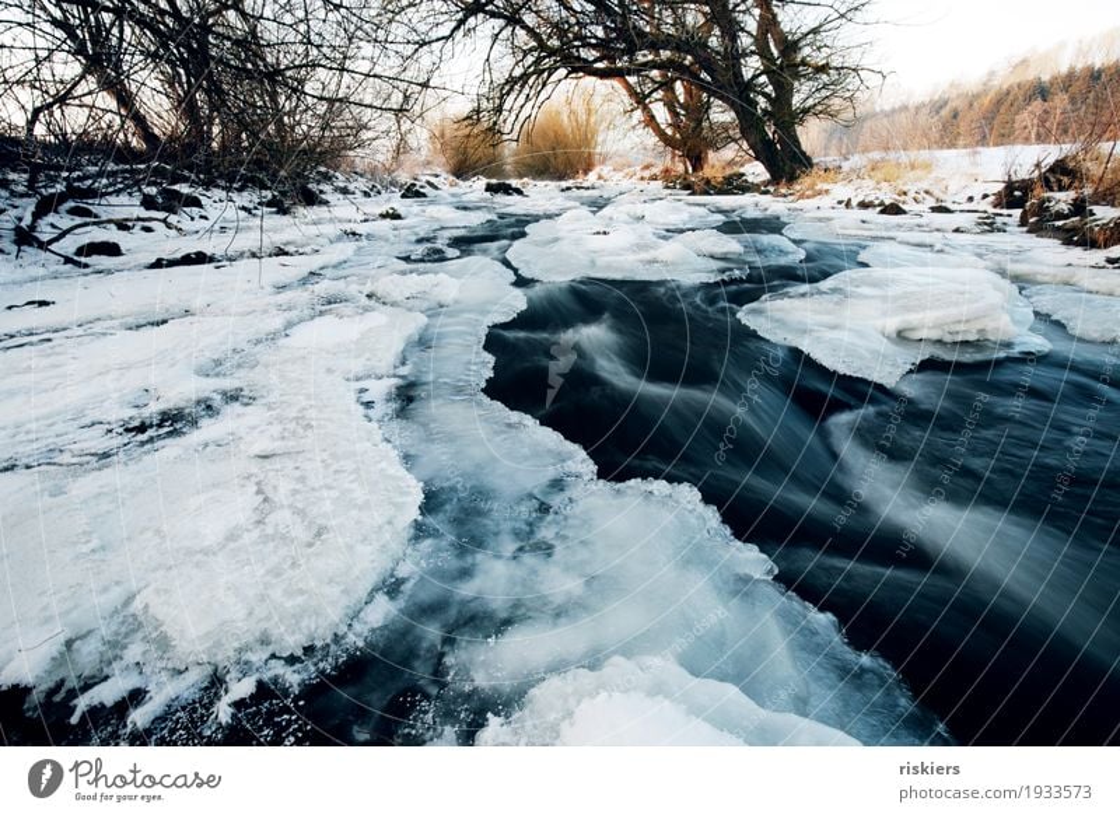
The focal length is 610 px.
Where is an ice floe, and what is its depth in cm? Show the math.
Pixel: (899, 318)
Opposite edges: (742, 321), (1033, 318)
Size in pixels = √((1033 - 742)² + (321 - 318)²) = 291 px
Actual size ≈ 115.8 cm
Distance from the camera = focal length × actual size / size in pixels = 610 × 115.8 / 291 = 242.7 cm
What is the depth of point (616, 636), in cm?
121.8
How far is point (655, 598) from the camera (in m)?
1.281
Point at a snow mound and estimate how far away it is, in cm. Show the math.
Pixel: (648, 713)
Opposite edges: (492, 716), (856, 741)
Size in pixels = √((856 - 492)² + (741 - 716)²) = 365 px
Actual size ≈ 67.3 cm
Distance from the camera = focal length × actual size / size in pixels = 610 × 67.3 / 365 = 112.5 cm
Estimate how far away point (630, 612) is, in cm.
125.6
